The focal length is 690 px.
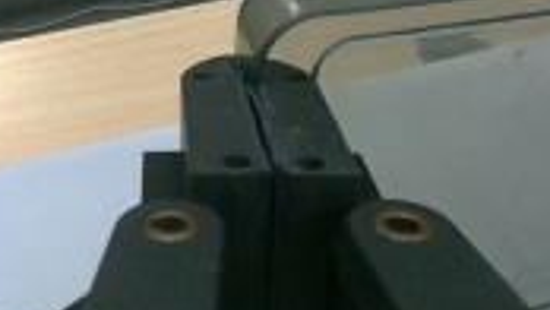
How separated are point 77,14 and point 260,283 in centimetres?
136.9

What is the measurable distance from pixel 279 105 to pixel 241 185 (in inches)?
0.74

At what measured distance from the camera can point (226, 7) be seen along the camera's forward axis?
15.28 inches

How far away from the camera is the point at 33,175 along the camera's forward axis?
0.881ft

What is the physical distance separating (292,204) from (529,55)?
0.091 meters

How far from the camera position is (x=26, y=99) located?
32.0 centimetres

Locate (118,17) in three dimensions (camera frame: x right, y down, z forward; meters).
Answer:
(-0.325, -0.284, 1.375)

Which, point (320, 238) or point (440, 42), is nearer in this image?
point (320, 238)

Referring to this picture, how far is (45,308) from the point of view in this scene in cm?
23.6

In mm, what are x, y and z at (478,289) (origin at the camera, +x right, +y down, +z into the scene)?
(18, 12, 66)

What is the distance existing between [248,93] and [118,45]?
0.266 m

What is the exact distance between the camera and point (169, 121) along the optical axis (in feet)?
1.065

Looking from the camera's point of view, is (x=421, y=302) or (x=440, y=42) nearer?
(x=421, y=302)

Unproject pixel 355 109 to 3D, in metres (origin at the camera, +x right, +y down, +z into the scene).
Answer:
(0.016, -0.010, 0.142)

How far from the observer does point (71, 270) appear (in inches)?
9.70

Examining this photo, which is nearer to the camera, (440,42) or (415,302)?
(415,302)

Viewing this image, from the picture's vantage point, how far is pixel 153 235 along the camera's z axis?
7.2 centimetres

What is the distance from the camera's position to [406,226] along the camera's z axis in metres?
0.077

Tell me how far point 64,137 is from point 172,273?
26.0 centimetres

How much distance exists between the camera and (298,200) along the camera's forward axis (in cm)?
8.1
